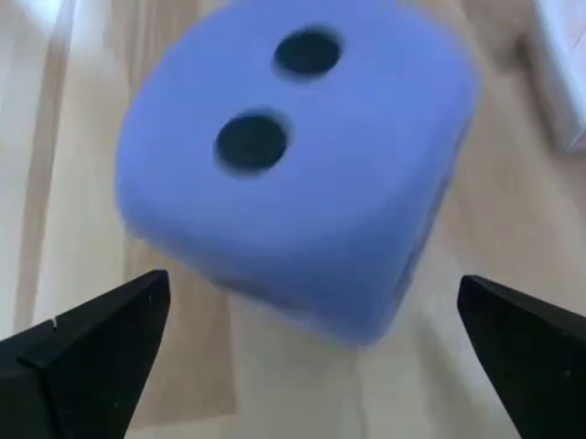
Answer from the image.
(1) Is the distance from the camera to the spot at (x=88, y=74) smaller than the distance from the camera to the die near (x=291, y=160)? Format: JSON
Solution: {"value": false}
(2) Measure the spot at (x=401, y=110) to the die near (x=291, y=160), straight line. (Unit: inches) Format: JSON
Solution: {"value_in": 1.0}
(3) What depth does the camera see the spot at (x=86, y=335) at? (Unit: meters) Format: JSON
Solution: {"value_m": 0.068}
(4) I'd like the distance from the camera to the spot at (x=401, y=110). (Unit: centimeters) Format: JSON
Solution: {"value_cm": 8.4}
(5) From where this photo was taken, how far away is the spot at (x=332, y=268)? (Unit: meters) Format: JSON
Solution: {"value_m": 0.080}
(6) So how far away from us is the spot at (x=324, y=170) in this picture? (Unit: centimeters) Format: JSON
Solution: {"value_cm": 8.3}
